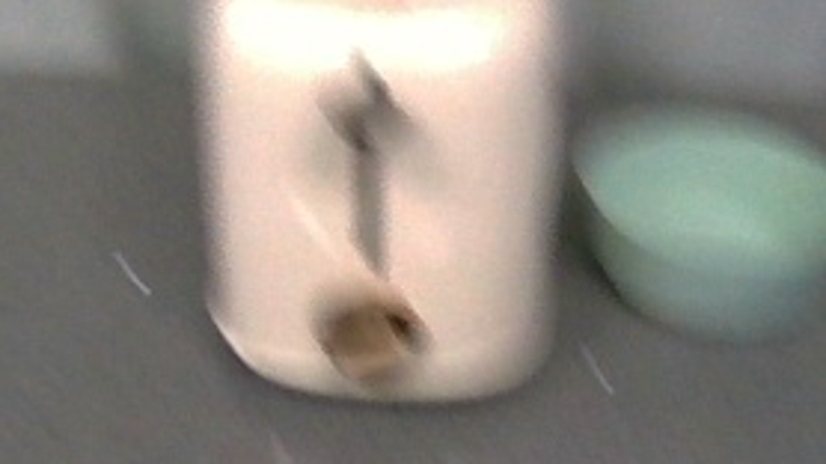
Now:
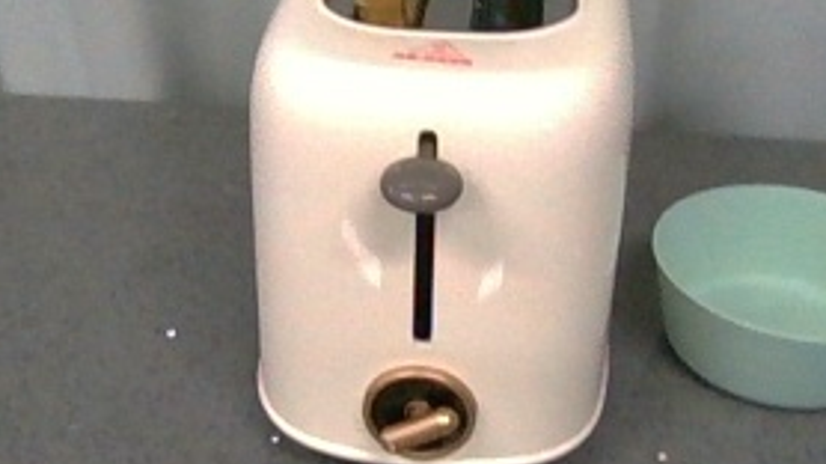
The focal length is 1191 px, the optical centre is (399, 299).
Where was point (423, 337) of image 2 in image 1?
[372, 267]
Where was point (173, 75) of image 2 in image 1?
[127, 38]
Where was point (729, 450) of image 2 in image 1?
[661, 369]
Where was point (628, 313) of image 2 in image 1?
[567, 249]
